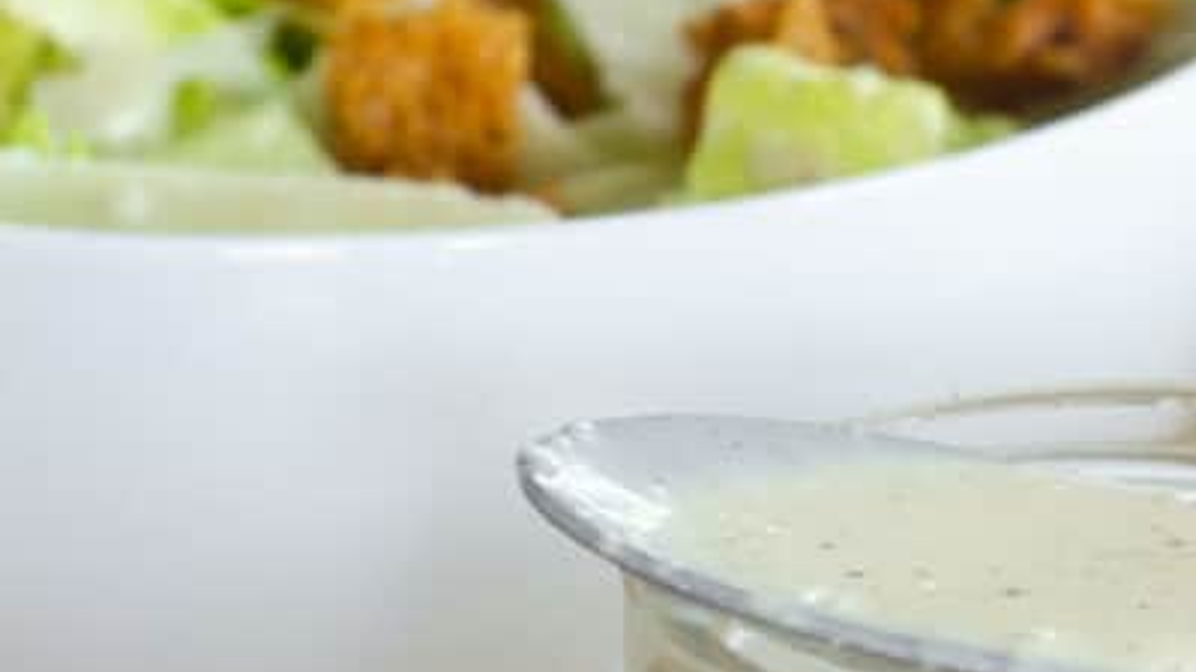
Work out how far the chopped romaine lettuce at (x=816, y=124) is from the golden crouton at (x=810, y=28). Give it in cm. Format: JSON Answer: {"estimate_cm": 3}
